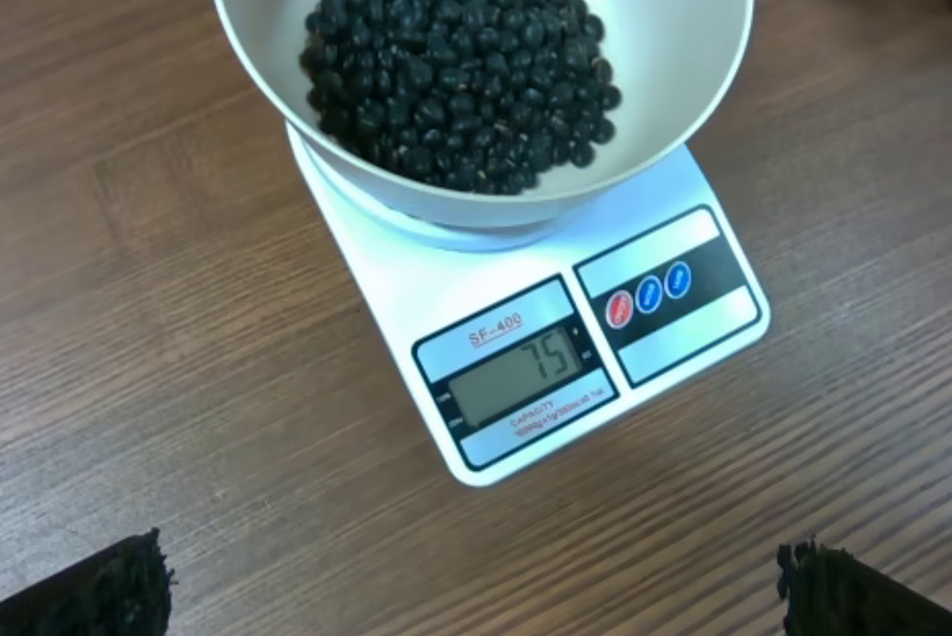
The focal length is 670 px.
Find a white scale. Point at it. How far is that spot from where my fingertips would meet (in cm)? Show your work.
Where the fingertips would meet: pixel (485, 577), depth ~ 9.5 cm
White scale: pixel (547, 322), depth ~ 26.6 cm
Ahead = object depth - fingertip depth = 26.6 - 9.5 = 17.1 cm
Right of the fingertips ~ 2.3 cm
Down from the fingertips ~ -4.1 cm
Distance = sqrt(ahead**2 + right**2 + down**2) = sqrt(17.1**2 + 2.3**2 + (-4.1)**2) = 17.7 cm
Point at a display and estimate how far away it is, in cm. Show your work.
Location: (539, 363)
Edges: (459, 405), (573, 346)
Apparent span = sqrt((573 - 459)**2 + (405 - 346)**2) = 128 px
Real span ~ 5.1 cm
Depth = focal length * real span / apparent span = 670 * 5.1 / 128 = 26.7 cm
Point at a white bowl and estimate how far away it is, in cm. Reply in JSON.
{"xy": [677, 11], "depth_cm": 24.2}
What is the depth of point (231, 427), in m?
0.264
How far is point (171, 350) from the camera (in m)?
0.267
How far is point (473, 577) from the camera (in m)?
0.264
